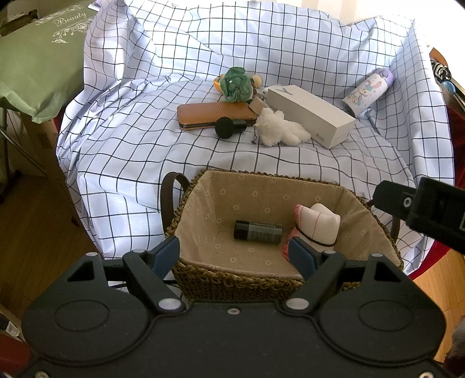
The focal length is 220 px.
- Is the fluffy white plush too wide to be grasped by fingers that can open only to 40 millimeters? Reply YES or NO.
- YES
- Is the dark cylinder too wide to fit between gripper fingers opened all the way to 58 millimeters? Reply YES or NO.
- NO
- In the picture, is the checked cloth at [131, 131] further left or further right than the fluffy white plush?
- left
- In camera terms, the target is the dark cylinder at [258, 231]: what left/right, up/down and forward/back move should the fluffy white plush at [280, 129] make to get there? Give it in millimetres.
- 42 millimeters to the left, 153 millimeters down, 42 millimeters back
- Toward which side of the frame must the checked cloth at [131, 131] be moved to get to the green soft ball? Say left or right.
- right
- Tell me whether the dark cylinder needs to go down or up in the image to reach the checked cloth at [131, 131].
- up
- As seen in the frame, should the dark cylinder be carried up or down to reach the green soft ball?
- up
